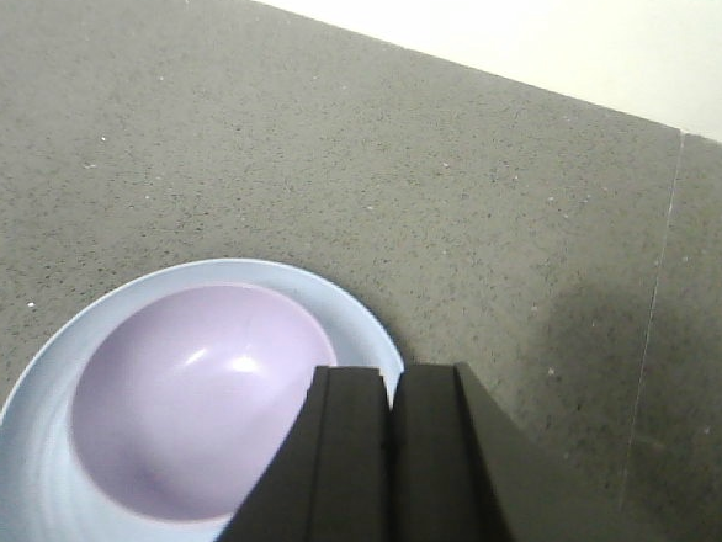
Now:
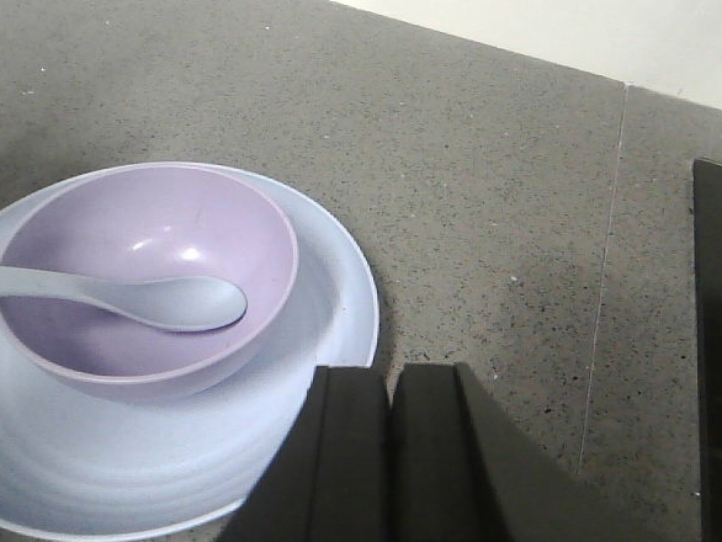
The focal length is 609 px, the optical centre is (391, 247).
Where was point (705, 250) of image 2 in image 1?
out of view
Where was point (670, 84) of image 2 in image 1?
out of view
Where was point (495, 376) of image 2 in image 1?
hidden
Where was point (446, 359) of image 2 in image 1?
hidden
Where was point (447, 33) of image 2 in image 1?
[496, 75]
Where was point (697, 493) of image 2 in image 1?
out of view
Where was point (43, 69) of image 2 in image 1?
[104, 138]
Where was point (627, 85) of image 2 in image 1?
[684, 133]
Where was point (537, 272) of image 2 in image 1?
[575, 366]
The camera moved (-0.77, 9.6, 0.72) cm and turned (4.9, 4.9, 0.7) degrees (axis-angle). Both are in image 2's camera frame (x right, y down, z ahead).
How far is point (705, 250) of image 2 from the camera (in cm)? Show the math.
In image 1: out of view, so can't triangulate
Depth ≈ 42.9 cm
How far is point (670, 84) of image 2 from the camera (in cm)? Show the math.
In image 1: out of view, so can't triangulate
Depth ≈ 57.8 cm
